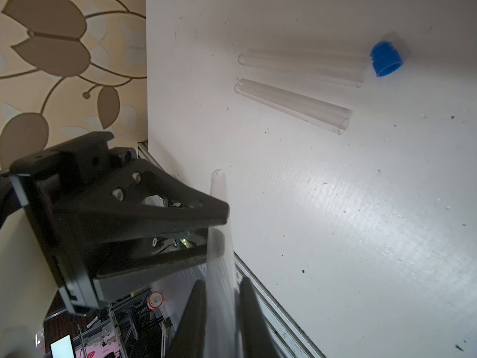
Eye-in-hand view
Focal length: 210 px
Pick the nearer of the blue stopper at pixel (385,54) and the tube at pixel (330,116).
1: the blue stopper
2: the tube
1
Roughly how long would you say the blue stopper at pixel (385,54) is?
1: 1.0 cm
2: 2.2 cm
2
